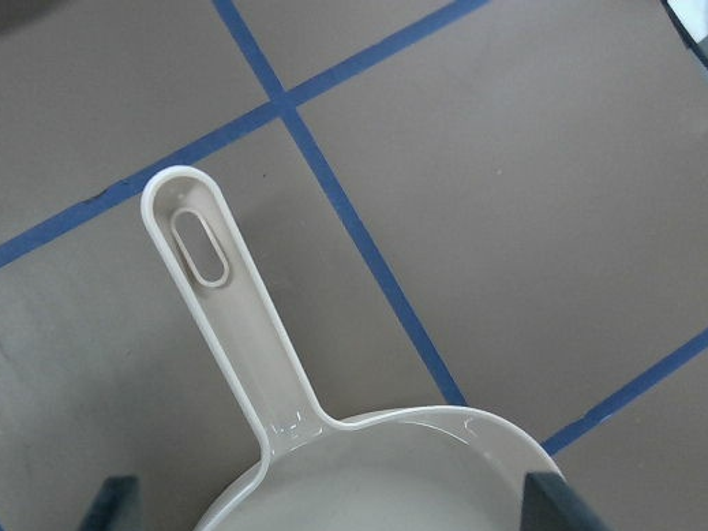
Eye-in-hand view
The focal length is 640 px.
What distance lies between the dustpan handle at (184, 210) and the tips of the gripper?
193 millimetres

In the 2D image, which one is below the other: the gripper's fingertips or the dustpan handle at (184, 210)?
the gripper's fingertips

